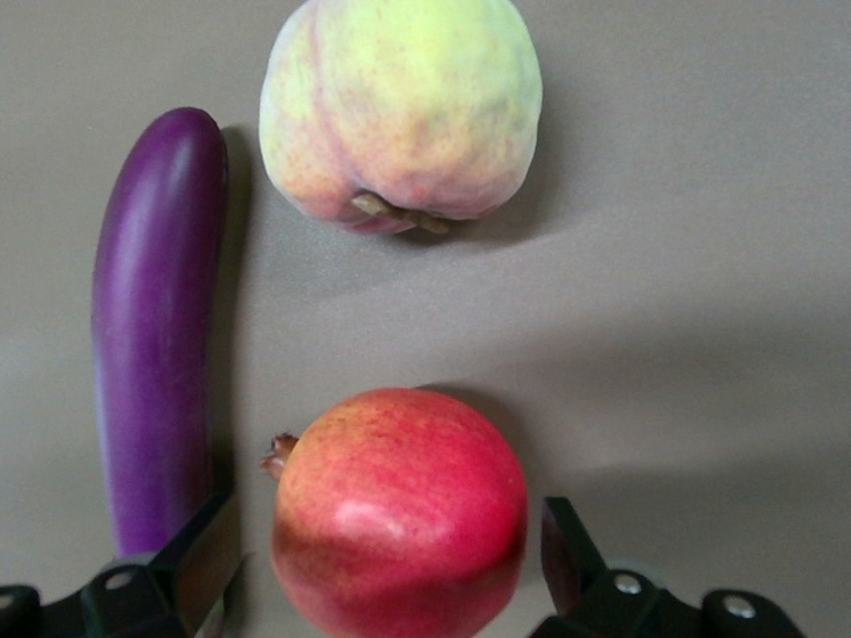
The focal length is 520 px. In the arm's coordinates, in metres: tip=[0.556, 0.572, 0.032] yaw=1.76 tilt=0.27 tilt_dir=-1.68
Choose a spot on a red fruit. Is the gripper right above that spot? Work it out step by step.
Red fruit: pixel (399, 512)
Going straight down, the gripper lands at: (395, 508)
Error right in the picture ≈ 0.013 m
Error up in the picture ≈ 0.014 m
Picture right, in the arm's axes = (cos(yaw), sin(yaw)) = (cos(1.76), sin(1.76)) = (-0.188, 0.982)
Picture up, in the arm's axes = (-sin(yaw), cos(yaw)) = (-0.982, -0.188)
Move = error right × picture right + error up × picture up = 0.013 × (-0.188, 0.982) + 0.014 × (-0.982, -0.188) = (-0.016, 0.010) m
Target = tip + move = (0.556, 0.572) + (-0.016, 0.010) = (0.540, 0.582) m
Length of the move = √((-0.016)² + 0.010²) = 0.019 m
Lined up (within 0.02 m)? 0.019 < 0.02, so yes
